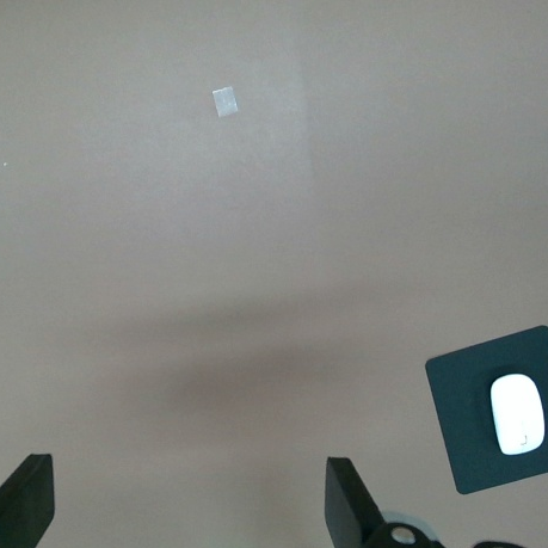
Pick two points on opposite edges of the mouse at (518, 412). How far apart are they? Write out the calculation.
Real size ≈ 6.1 cm
Edge pixels: (493, 417), (542, 409)
Size in pixels = √((542 - 493)² + (417 - 409)²) = 50 px
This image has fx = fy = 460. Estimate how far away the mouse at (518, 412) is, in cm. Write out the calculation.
Distance = focal length · real size / size in pixels = 460 · 6.1 / 50 = 56.1 cm
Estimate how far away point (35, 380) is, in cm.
62.1
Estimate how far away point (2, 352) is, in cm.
61.5
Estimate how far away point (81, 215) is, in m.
0.575
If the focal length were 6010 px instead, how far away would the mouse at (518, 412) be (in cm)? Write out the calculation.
Distance = focal length · real size / size in pixels = 6010 · 6.1 / 50 = 733.2 cm
